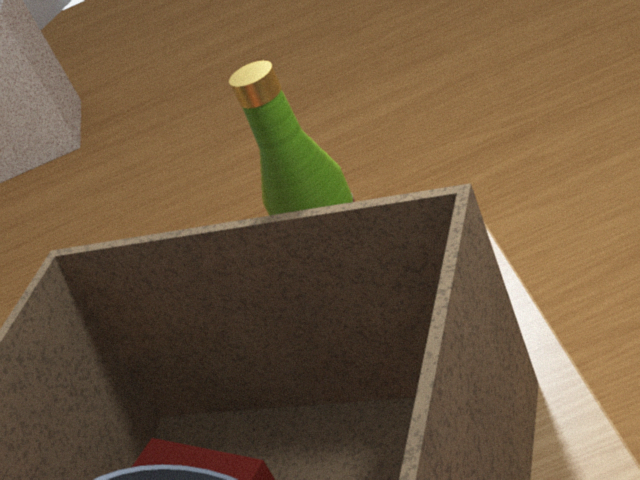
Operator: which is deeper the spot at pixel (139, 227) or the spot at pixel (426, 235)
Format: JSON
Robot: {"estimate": "spot at pixel (139, 227)"}
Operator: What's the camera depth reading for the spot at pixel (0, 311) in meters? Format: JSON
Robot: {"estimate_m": 2.85}
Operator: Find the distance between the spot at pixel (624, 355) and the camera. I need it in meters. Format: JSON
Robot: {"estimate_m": 1.89}
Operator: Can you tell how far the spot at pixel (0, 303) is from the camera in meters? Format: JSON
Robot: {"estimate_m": 2.88}
